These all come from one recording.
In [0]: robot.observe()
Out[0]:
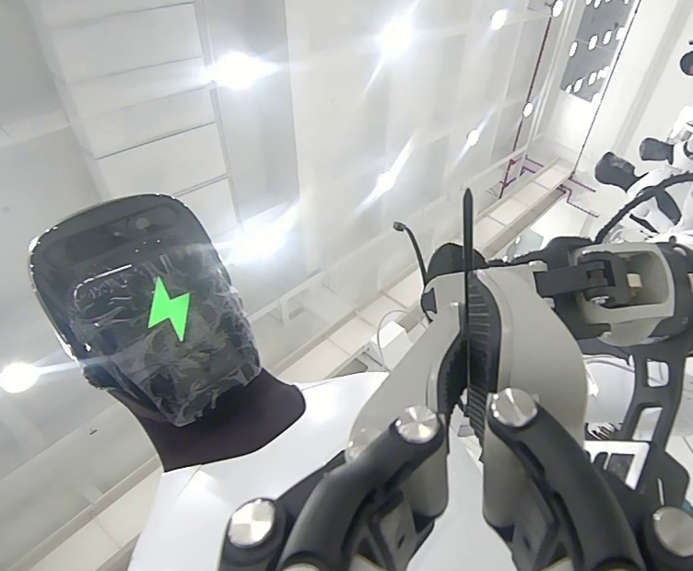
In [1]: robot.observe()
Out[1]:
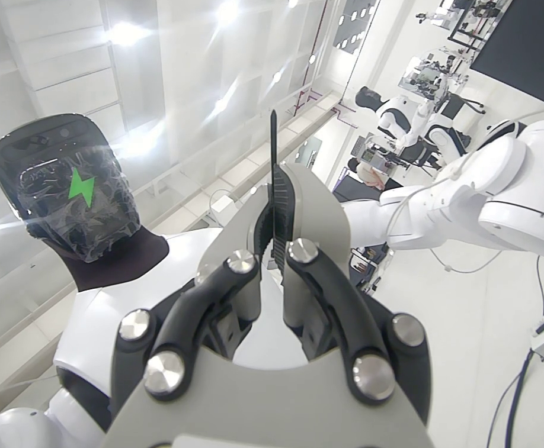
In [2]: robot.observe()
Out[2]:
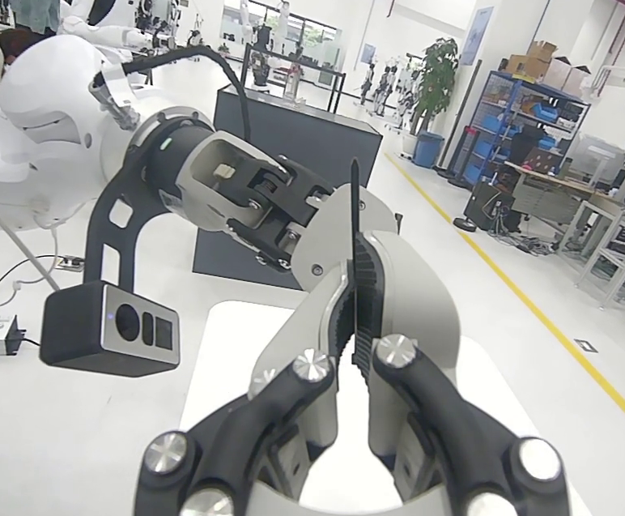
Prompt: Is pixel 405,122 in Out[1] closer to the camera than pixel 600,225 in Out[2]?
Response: yes

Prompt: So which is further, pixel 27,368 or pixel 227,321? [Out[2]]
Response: pixel 27,368

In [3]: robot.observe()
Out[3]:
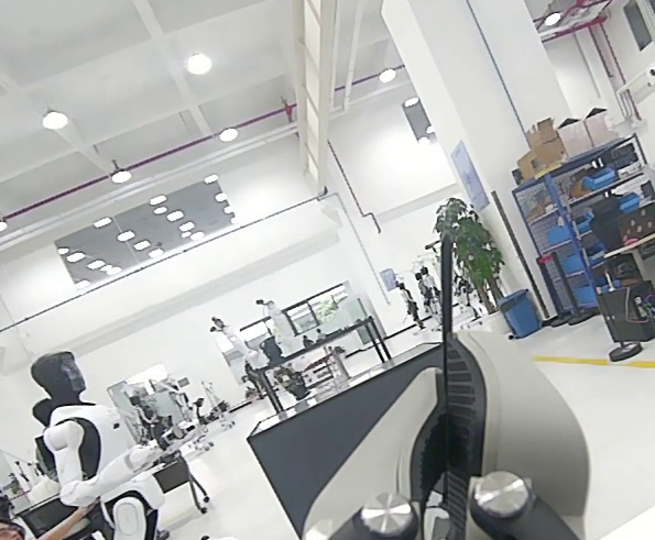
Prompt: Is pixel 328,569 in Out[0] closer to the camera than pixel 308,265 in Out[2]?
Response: yes

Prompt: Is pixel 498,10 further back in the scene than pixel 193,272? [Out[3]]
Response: no

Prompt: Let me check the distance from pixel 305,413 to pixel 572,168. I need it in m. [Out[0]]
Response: approx. 6.7 metres

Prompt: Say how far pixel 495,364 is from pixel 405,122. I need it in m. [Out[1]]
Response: approx. 1.4 metres

